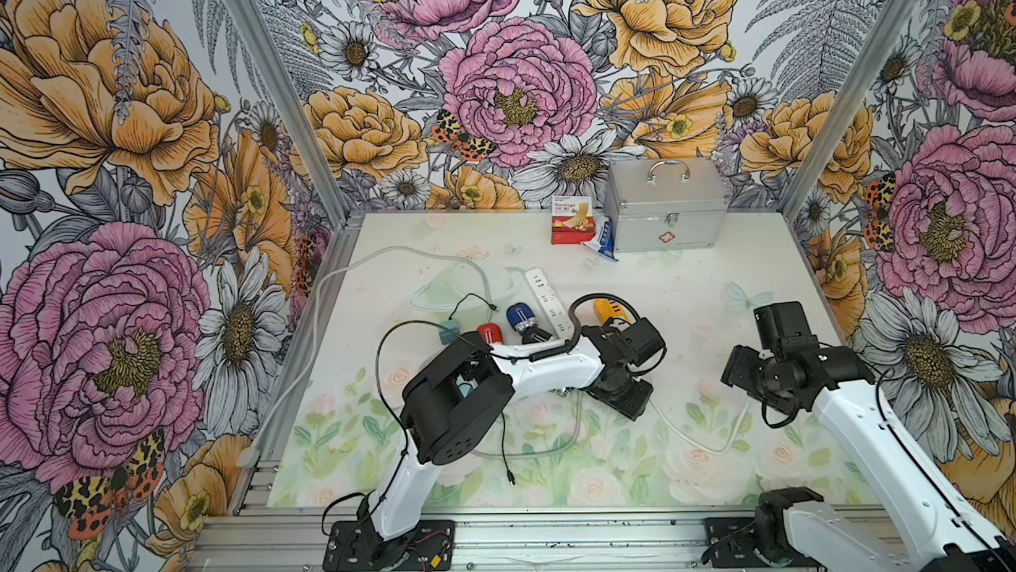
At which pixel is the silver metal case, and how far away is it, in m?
(656, 203), 1.062 m
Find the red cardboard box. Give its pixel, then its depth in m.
(573, 221), 1.171 m
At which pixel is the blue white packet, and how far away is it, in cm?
(602, 241), 112.1 cm
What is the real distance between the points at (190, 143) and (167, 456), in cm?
47.8
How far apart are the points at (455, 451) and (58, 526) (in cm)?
47.7
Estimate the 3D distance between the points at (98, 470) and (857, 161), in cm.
138.2
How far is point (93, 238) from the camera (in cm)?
58.5
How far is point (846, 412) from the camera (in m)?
0.512
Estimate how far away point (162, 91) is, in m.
0.693
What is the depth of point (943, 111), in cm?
78.9
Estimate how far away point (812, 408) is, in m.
0.560
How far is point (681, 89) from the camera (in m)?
1.014
